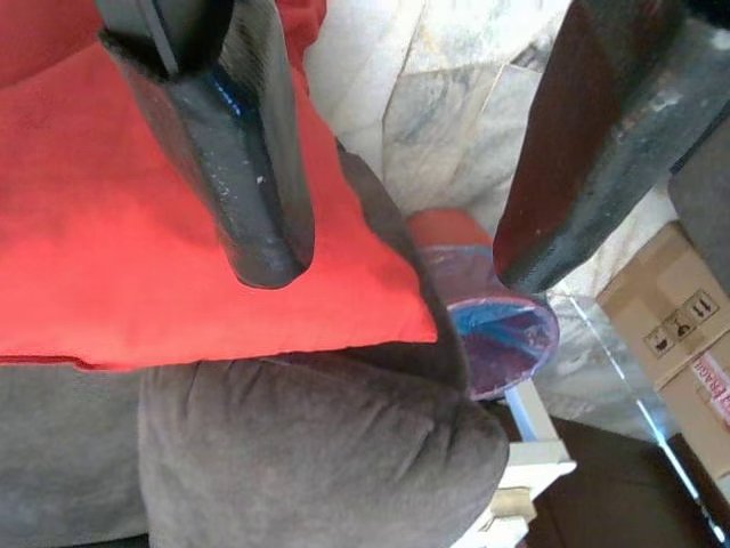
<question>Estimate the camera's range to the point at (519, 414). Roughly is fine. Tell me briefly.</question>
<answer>Depth: 93 cm.</answer>
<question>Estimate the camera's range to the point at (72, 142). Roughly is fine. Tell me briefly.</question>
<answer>Depth: 21 cm.</answer>
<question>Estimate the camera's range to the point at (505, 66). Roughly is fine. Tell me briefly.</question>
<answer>Depth: 65 cm.</answer>
